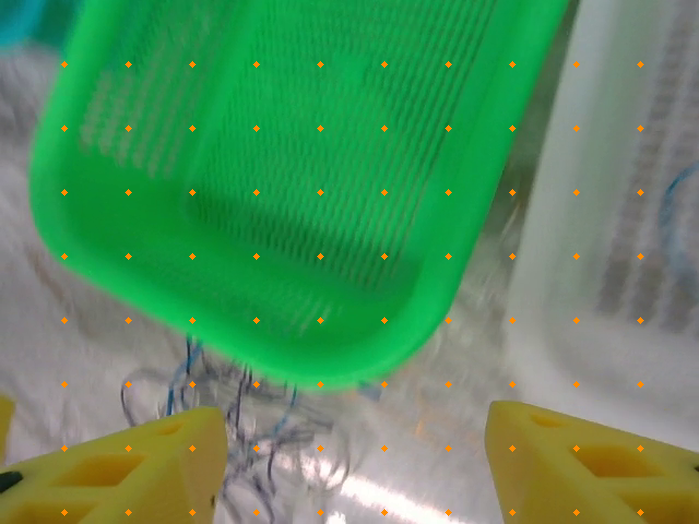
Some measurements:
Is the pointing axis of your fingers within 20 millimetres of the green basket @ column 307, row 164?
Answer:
no
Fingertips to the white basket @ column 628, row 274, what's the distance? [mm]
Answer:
209 millimetres
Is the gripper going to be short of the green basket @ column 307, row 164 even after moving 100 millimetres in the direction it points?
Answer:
yes
